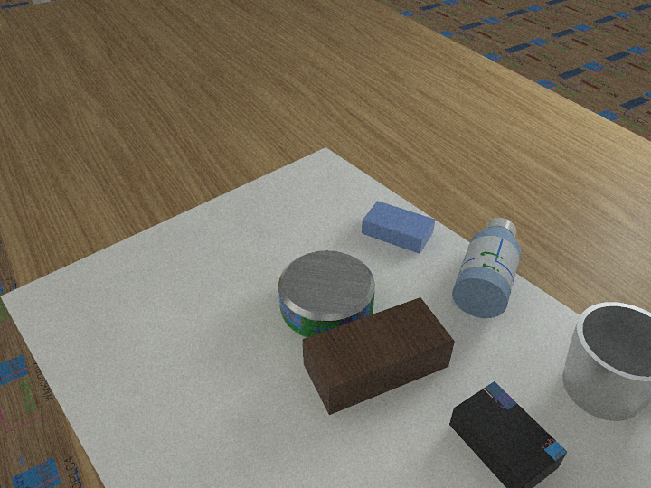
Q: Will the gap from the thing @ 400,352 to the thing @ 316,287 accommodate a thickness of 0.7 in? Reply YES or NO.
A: NO.
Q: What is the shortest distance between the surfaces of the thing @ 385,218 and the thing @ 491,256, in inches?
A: 1.7
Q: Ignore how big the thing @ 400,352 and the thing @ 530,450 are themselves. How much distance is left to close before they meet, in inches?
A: 1.6
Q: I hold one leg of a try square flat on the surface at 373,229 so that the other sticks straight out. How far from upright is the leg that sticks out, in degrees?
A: 89
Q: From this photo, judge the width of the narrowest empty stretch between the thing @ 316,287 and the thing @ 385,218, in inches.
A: 2.5
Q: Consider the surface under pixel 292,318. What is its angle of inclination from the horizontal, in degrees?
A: 90
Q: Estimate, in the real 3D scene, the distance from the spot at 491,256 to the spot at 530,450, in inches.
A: 6.8
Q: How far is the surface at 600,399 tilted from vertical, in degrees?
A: 6
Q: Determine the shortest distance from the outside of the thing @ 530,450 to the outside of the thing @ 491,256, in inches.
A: 3.2
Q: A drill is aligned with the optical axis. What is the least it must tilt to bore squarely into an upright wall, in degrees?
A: 42
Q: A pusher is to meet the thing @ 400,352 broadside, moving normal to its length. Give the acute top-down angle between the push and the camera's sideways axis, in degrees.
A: 66
